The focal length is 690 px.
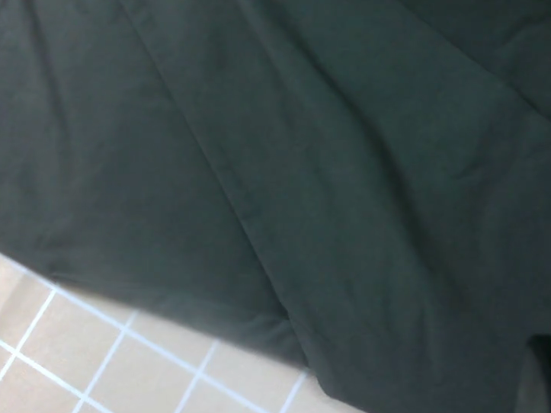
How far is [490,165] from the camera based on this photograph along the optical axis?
0.354m

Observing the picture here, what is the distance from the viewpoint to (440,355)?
33.1 cm

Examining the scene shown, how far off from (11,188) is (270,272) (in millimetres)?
170

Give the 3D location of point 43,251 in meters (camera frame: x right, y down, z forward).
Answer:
(-0.131, 0.026, 0.408)

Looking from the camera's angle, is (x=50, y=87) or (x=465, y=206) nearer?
(x=465, y=206)

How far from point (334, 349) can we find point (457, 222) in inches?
3.54

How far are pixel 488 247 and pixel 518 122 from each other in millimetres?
70

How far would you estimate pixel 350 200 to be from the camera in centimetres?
36.6

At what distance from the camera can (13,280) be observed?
408 mm

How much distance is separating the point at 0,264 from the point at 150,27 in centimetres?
16.5

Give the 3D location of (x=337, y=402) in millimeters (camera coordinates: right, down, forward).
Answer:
(31, 98, 343)

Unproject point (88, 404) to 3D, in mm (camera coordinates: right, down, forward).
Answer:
(-97, 104, 375)

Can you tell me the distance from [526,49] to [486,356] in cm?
16.6

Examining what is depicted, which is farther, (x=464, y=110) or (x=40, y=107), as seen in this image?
(x=40, y=107)

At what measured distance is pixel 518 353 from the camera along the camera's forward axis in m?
0.322

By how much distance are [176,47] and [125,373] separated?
192 mm

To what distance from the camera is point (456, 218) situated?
0.350 m

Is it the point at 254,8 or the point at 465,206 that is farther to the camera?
the point at 254,8

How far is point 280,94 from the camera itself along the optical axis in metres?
0.397

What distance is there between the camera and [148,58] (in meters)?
0.429

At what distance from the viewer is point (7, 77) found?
1.481 ft
